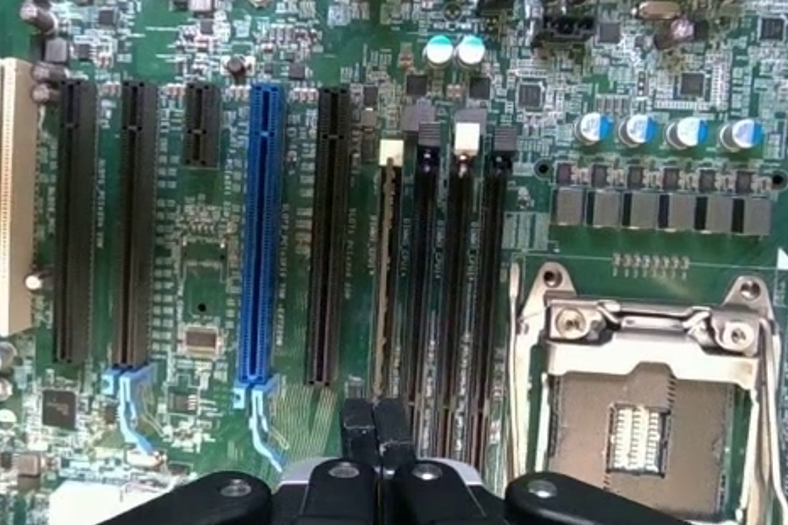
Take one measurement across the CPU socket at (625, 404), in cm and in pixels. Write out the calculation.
True size ~ 7.4 cm
Opposite edges: (511, 397), (776, 414)
Apparent size = sqrt((776 - 511)**2 + (414 - 397)**2) = 266 px
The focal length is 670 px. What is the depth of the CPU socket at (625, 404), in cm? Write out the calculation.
Distance from the camera = focal length * true size / apparent size = 670 * 7.4 / 266 = 18.6 cm
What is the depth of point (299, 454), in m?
0.21
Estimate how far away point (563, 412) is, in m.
0.20
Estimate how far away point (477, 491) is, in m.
0.11
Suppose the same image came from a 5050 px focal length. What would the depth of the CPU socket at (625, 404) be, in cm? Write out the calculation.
Distance from the camera = focal length * true size / apparent size = 5050 * 7.4 / 266 = 140.5 cm
